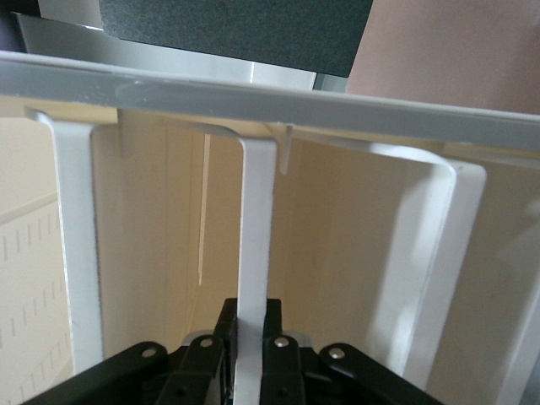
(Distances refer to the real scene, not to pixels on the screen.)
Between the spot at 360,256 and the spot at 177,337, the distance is 15 cm.
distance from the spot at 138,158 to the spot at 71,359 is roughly 21 cm
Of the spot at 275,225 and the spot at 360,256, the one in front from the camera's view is the spot at 360,256.
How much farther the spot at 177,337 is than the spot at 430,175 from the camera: 11 cm.
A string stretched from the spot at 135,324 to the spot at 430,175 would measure 15 cm.
